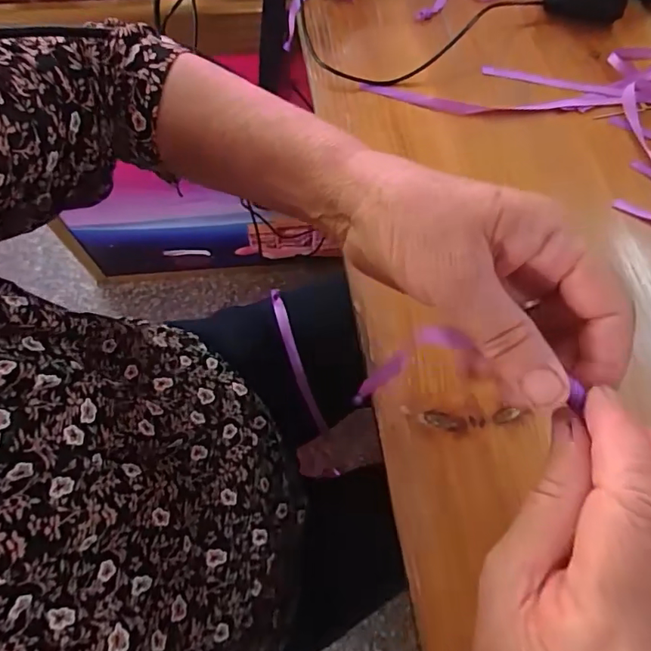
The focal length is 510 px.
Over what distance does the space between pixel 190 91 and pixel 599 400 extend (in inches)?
9.18

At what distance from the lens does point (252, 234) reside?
1035 mm

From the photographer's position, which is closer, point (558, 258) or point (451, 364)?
point (558, 258)

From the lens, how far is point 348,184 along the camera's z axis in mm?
209

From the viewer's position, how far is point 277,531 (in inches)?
16.72

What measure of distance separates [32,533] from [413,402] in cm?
22.7

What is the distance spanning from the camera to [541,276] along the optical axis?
0.204m

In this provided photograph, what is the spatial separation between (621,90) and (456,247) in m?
0.393

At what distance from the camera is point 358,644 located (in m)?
1.002

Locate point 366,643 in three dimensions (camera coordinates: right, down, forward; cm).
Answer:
(6.9, 54.4, 100.2)

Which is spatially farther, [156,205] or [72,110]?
[156,205]

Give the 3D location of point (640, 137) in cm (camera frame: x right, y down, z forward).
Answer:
(27.5, -16.8, 43.8)

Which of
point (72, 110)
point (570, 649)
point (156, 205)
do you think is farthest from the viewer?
point (156, 205)

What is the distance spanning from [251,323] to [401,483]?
0.727ft

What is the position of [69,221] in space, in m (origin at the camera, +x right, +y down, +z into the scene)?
(-0.471, -0.198, 0.906)

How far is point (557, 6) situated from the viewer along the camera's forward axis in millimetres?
482

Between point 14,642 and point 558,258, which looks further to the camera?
point 14,642

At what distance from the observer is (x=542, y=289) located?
0.212 metres

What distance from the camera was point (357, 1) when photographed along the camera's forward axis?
494 mm

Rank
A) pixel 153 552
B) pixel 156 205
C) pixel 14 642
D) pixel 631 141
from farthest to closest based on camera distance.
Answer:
1. pixel 156 205
2. pixel 631 141
3. pixel 153 552
4. pixel 14 642

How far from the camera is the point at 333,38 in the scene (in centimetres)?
47.1

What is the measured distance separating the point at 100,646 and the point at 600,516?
0.768 ft

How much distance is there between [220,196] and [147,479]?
667mm
